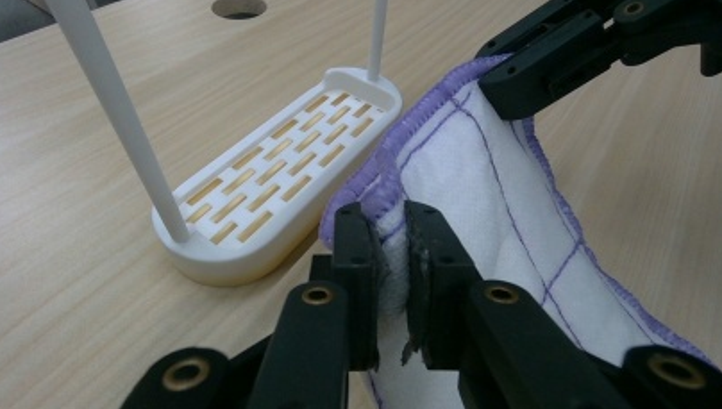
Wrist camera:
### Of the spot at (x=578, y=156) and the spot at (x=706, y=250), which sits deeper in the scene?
Probably the spot at (x=578, y=156).

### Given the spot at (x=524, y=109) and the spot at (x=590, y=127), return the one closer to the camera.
Going with the spot at (x=524, y=109).

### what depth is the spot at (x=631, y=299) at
191mm, roughly.

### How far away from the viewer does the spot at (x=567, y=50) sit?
127mm or so.

